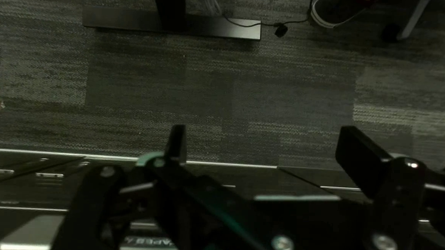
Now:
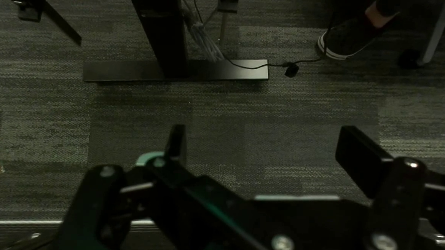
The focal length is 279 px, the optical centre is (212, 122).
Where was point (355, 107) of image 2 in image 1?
[336, 74]
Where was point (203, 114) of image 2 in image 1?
[196, 69]
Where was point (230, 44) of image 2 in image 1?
[227, 3]
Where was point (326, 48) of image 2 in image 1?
[316, 15]
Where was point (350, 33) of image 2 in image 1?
[340, 2]
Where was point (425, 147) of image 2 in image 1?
[392, 115]
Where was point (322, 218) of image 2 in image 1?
on the gripper
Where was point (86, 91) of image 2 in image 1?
[84, 37]
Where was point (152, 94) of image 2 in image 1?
[148, 45]
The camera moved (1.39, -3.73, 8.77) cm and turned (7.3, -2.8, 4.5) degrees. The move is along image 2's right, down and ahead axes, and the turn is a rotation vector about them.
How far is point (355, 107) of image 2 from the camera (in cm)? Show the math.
In image 1: (336, 74)
Lens distortion: small
Without the rotation = (336, 74) rotated by (-7.3, 2.8, -4.5) degrees = (348, 99)
Parallax in y = 99 - 107 = -8 px, too small to triangulate
Depth ~ 105.5 cm
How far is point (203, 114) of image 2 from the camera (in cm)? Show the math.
In image 1: (196, 69)
Lens distortion: small
Without the rotation = (196, 69) rotated by (-7.3, 2.8, -4.5) degrees = (207, 106)
Parallax in y = 106 - 114 = -8 px, too small to triangulate
Depth ~ 104.8 cm
